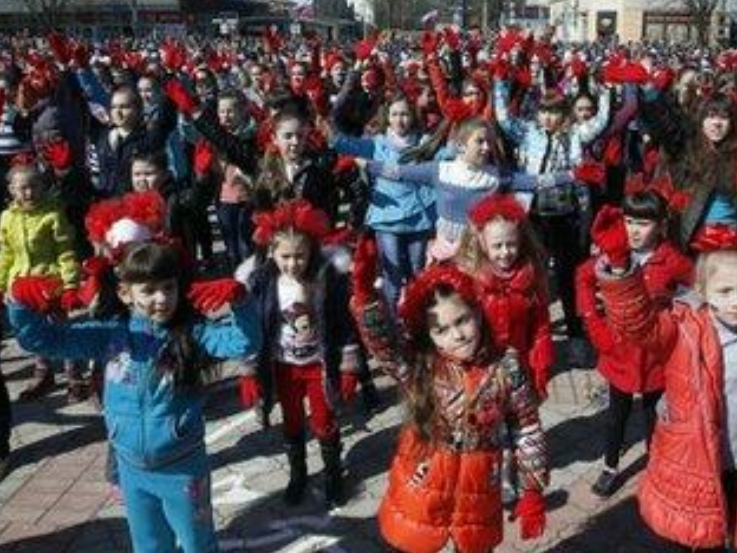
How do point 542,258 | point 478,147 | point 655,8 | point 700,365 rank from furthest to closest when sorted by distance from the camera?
point 655,8, point 478,147, point 542,258, point 700,365

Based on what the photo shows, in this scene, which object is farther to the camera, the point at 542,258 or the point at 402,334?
the point at 542,258

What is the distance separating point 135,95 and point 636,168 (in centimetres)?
519

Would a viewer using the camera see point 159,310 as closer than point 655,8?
Yes

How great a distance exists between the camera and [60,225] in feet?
16.1

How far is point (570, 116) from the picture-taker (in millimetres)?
6533

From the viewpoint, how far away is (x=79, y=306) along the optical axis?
2956mm

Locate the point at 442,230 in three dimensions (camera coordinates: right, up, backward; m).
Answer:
(0.50, 0.31, -5.10)

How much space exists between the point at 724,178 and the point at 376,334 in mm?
2972

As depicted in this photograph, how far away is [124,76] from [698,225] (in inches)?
321

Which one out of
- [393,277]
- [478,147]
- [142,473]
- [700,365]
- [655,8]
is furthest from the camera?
[655,8]

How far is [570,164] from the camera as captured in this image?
633cm

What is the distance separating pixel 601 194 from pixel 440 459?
4708 millimetres

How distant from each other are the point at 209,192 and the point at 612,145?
11.4 ft

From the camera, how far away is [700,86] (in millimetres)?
9226

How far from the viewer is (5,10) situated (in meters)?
55.4

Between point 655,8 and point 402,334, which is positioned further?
point 655,8

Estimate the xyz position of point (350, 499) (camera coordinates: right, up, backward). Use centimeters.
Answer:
(-9, -125, -443)

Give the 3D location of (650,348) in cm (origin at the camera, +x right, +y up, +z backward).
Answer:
(93, -24, -252)

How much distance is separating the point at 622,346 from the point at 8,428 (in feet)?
12.6

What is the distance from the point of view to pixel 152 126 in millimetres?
6653

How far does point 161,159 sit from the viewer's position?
578cm

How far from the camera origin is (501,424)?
2817mm
